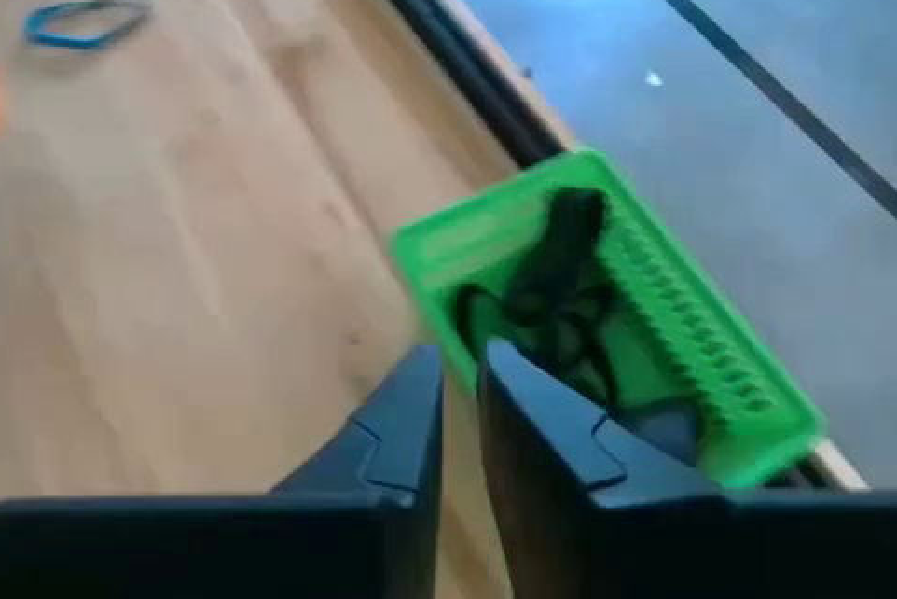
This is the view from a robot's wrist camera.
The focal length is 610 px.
Question: How far is the green basket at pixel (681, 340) beyond where the jaws currently end, along the gripper axis? I need it in inches.
Answer: 5.8

Question: Side offset from my fingertips to the green basket? I need it in inches.
Answer: right by 4.4

